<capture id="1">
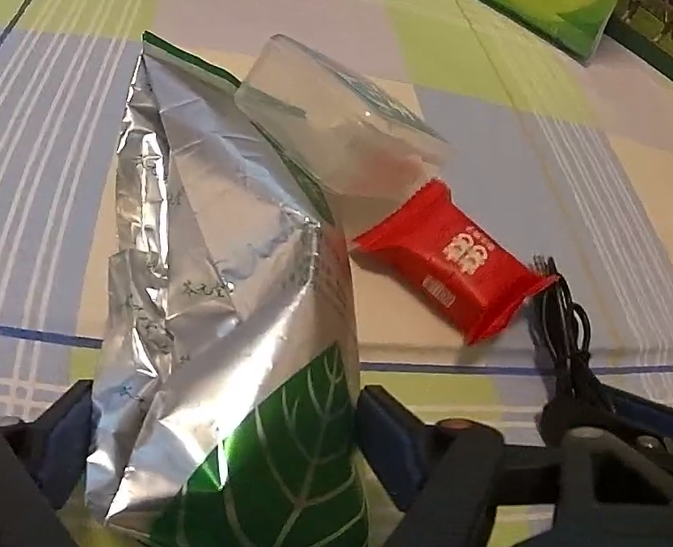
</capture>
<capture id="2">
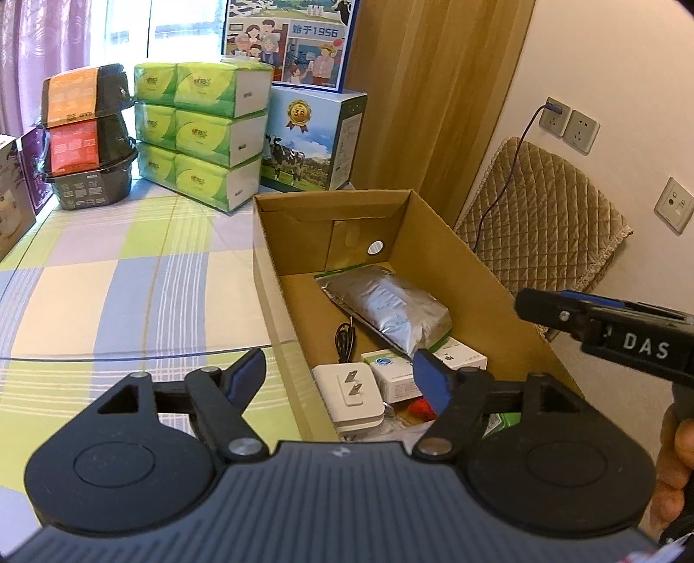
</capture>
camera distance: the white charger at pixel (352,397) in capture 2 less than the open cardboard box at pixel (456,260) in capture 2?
Yes
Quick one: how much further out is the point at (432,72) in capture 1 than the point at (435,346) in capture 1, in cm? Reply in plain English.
12.5 cm more distance.
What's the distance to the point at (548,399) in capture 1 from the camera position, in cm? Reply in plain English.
21.7 cm, roughly.
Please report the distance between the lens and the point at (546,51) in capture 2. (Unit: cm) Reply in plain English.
Approximately 56.9 cm.
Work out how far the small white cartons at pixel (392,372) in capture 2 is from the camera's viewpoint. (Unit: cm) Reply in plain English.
It's about 30.0 cm away.
